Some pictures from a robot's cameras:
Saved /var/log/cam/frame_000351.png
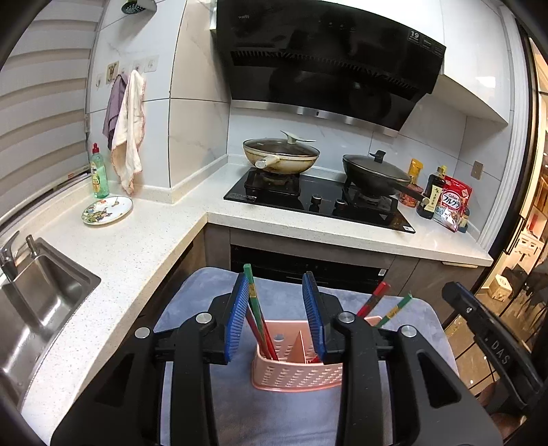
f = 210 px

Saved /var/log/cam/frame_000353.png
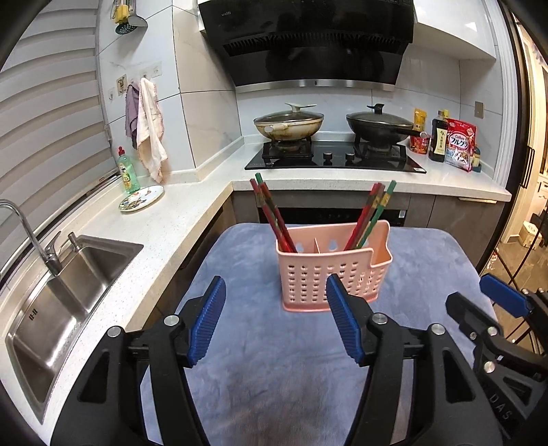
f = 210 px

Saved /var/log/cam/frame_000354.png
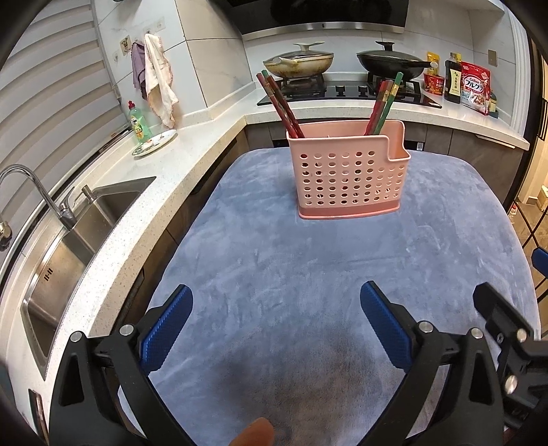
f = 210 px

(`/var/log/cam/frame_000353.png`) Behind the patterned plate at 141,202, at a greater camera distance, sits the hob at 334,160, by 16 cm.
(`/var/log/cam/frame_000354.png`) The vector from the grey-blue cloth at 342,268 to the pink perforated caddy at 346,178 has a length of 13 cm.
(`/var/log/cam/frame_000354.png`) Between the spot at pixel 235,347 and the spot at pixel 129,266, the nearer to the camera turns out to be the spot at pixel 235,347.
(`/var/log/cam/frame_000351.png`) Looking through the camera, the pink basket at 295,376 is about 24 cm away.
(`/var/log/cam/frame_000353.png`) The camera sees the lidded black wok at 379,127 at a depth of 71 cm.
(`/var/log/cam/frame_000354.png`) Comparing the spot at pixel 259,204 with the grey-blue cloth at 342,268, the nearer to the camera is the grey-blue cloth at 342,268.
